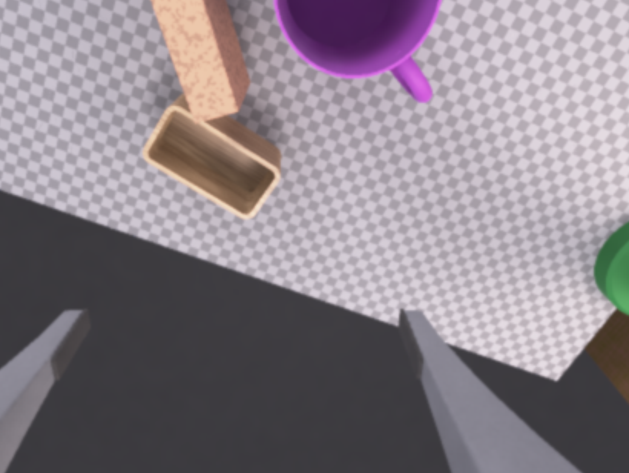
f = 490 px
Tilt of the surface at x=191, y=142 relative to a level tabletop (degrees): 0
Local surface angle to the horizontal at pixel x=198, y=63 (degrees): 0
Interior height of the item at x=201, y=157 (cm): 4
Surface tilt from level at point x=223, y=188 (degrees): 90
